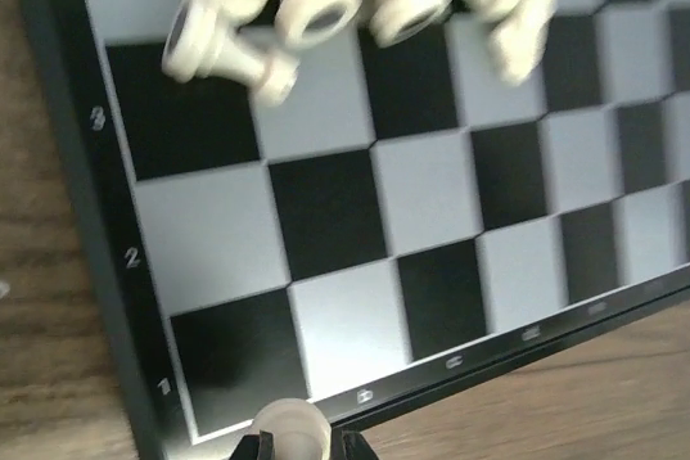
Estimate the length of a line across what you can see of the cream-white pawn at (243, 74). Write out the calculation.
True span ~ 2.9 cm
Endpoints: (171, 28), (283, 100)
Span in pixels = sqrt((283 - 171)**2 + (100 - 28)**2) = 133 px
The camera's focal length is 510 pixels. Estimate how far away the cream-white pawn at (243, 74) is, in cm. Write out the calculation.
Distance from the camera = focal length * true span / span in pixels = 510 * 2.9 / 133 = 11.1 cm
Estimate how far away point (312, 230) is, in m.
0.133
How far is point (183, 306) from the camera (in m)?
0.122
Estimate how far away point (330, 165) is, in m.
0.133
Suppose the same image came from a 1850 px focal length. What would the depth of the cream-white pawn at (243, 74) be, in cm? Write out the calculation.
Distance from the camera = focal length * true span / span in pixels = 1850 * 2.9 / 133 = 40.3 cm
